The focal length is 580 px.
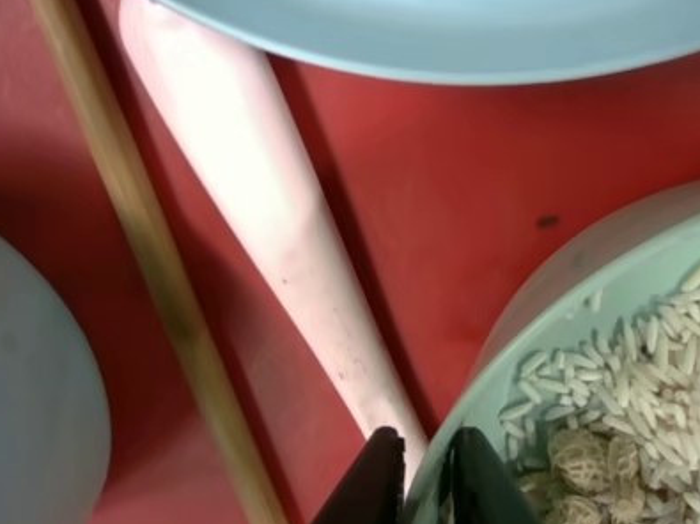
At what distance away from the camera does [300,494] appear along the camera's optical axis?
136 millimetres

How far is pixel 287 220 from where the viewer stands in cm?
10.6

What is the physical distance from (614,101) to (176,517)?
0.445 ft

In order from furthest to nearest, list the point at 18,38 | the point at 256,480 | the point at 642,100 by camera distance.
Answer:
the point at 256,480, the point at 18,38, the point at 642,100

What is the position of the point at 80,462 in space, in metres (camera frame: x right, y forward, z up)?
(-0.051, 0.118, -0.038)

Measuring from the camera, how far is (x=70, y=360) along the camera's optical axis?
0.121 m

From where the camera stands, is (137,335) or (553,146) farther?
(137,335)

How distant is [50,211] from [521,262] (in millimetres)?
95

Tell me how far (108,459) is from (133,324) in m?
0.037

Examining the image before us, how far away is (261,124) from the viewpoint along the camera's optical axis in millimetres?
101

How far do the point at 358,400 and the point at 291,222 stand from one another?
39 millimetres

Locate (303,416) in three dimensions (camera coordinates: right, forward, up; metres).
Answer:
(-0.009, 0.128, -0.034)

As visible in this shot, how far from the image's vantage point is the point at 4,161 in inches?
4.81

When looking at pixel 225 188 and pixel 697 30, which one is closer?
pixel 697 30

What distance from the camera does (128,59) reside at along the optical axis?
10.7 centimetres

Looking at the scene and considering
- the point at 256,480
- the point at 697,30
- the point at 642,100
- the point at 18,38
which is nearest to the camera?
the point at 697,30

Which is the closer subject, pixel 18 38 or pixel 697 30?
pixel 697 30

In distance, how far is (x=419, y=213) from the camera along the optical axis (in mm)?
107

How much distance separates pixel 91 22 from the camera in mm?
106

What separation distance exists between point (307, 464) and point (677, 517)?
0.077 metres

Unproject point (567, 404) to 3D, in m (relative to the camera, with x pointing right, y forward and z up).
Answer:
(0.041, 0.104, -0.027)

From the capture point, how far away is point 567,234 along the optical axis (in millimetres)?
103

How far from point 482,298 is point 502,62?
0.047 m
